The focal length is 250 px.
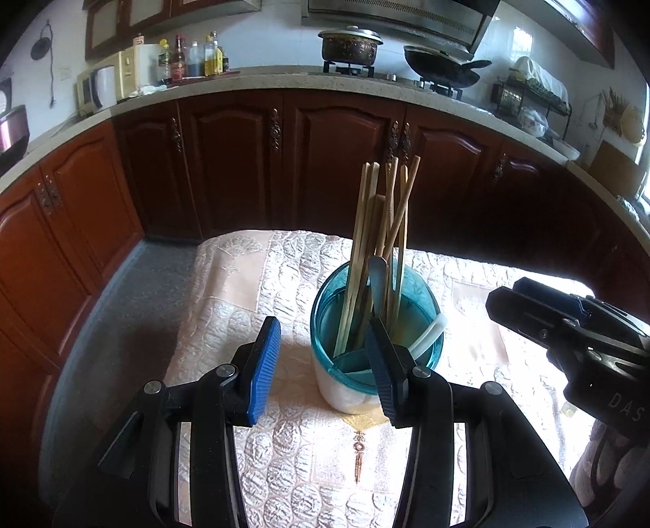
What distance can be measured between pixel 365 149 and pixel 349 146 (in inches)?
2.19

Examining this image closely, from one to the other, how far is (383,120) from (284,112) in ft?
1.047

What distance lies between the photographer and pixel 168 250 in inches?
44.09

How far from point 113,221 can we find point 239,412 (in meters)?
1.228

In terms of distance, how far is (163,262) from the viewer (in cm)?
106.5

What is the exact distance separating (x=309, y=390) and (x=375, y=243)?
7.04 inches

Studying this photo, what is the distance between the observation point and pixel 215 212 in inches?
39.05

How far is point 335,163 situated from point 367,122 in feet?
0.611

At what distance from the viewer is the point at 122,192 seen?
85.2 centimetres

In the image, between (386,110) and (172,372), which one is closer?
(172,372)

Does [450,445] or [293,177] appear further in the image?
[293,177]

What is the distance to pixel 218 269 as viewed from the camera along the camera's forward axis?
0.345m

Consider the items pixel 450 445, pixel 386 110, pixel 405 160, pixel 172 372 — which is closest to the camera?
pixel 450 445

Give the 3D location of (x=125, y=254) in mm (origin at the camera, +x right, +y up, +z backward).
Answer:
(-979, 58, -971)

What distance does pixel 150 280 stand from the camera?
3.233ft

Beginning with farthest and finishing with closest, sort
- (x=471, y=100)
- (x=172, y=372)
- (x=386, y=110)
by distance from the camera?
(x=471, y=100)
(x=386, y=110)
(x=172, y=372)

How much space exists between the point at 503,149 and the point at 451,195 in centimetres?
29.5

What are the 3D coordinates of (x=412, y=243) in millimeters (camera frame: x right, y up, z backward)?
(394, 99, -1033)

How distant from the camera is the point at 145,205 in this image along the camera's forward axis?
3.184ft

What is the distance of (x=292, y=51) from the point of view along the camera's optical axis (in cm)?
91.6

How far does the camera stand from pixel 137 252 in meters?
1.063

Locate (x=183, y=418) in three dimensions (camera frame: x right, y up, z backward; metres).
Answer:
(-0.047, -0.052, -0.065)

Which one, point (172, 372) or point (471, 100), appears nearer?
point (172, 372)
